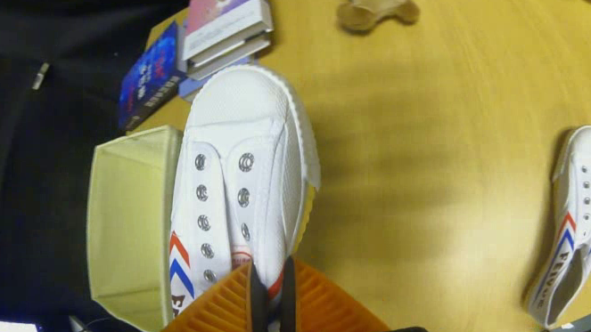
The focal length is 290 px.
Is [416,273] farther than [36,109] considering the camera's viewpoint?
No

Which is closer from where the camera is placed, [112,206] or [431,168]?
[431,168]

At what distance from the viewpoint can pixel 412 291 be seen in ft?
0.965

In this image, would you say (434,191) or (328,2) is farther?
(328,2)

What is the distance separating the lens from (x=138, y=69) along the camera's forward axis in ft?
2.000

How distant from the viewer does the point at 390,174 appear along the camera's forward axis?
0.336m

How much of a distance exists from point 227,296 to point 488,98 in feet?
1.151

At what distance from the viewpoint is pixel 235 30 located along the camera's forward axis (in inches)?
15.15

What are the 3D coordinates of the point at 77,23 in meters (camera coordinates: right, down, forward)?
(-0.739, -0.549, 0.673)

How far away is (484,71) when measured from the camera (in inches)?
11.52

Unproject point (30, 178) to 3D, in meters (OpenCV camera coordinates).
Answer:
(-0.892, 0.069, 0.687)

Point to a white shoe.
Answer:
(242,173)

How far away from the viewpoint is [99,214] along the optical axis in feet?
1.226

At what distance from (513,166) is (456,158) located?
0.072 meters

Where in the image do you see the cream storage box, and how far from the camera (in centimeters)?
(130, 226), 42.1 centimeters

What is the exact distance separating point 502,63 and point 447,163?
0.557 ft

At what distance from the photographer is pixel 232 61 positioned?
0.450 meters

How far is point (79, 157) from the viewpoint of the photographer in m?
0.858

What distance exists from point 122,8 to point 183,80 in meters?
0.520
